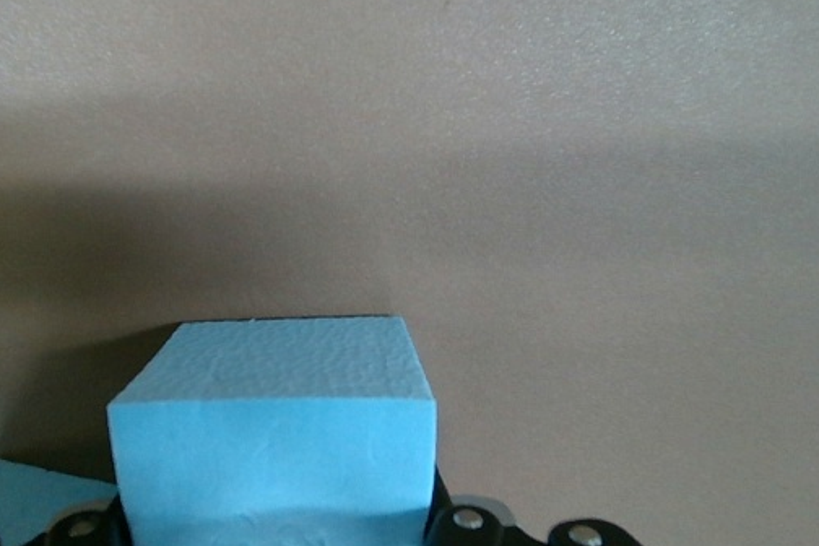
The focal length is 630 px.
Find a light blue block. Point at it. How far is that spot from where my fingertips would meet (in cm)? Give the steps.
Where the fingertips would meet: pixel (290, 460), depth ~ 16.4 cm
Light blue block: pixel (275, 441), depth ~ 10.8 cm
Ahead = object depth - fingertip depth = 10.8 - 16.4 = -5.6 cm
Right of the fingertips ~ 0.1 cm
Down from the fingertips ~ -2.4 cm
Distance = sqrt(ahead**2 + right**2 + down**2) = sqrt((-5.6)**2 + 0.1**2 + (-2.4)**2) = 6.1 cm
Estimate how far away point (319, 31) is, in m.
0.16
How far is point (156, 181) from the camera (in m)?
0.17
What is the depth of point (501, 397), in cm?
17.6
